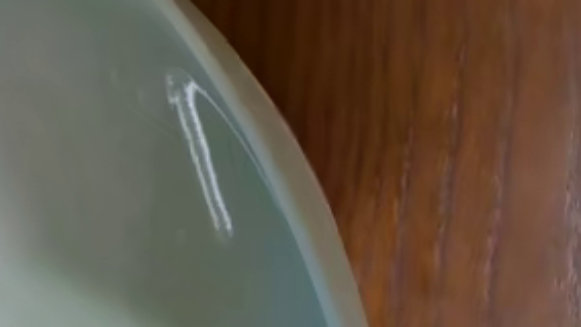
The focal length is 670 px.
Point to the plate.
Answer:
(5,256)

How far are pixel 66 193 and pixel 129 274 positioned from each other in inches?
0.87

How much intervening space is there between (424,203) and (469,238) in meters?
0.01

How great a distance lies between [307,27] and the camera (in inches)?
5.39

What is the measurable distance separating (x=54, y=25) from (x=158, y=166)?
0.03 metres

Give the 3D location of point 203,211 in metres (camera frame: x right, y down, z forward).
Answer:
(-0.017, 0.010, 0.135)

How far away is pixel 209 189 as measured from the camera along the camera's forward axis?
5.26 inches

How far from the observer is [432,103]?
133 millimetres

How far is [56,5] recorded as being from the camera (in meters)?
0.14

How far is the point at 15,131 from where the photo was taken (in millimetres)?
148

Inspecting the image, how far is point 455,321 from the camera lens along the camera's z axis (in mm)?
141

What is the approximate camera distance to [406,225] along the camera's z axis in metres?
0.14

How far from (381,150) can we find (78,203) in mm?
65

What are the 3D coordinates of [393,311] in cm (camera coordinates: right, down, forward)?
(2.3, 3.3, 14.4)

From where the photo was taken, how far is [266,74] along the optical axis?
14.1cm
